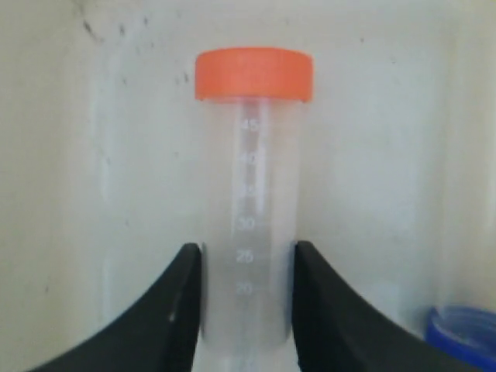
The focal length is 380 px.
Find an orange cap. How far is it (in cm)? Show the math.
Pixel: (273, 73)
Edge pixels: (195, 73), (312, 74)
Apparent size = √((312 - 195)² + (74 - 73)²) = 117 px
Physical size ≈ 2.8 cm
Depth = focal length · physical size / apparent size = 380 · 2.8 / 117 = 9.1 cm
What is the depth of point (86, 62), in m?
0.126
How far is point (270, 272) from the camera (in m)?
0.098
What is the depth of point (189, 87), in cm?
12.5
